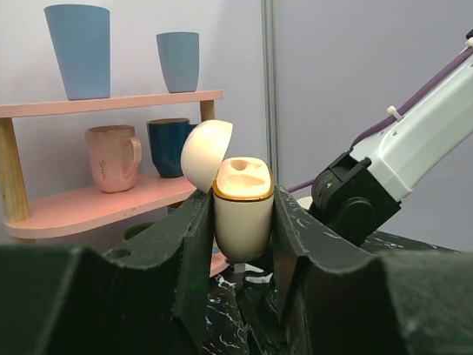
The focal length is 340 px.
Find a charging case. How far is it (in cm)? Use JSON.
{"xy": [243, 217], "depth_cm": 11.6}
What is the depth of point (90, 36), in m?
0.48
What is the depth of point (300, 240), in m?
0.09
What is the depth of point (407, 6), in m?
0.77
